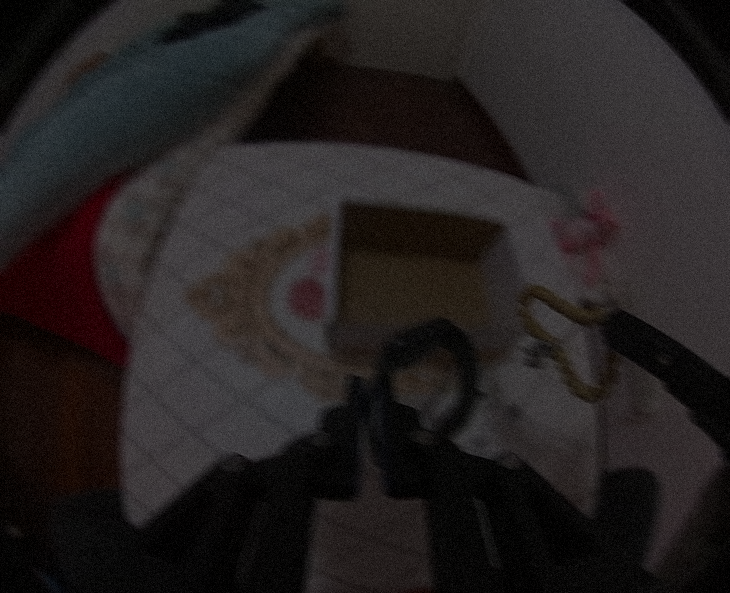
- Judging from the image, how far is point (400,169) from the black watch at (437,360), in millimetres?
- 277 mm
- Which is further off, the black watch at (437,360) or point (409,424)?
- the black watch at (437,360)
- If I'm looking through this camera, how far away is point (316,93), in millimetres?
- 1253 mm
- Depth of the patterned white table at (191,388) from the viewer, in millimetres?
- 218 mm
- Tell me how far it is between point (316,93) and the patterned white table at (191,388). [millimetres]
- 1696 mm
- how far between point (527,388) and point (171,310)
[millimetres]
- 393 mm
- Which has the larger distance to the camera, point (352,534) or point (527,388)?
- point (527,388)
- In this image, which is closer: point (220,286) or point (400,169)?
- point (220,286)
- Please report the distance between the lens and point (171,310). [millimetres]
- 243 mm
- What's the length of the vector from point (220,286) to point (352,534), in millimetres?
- 273 mm
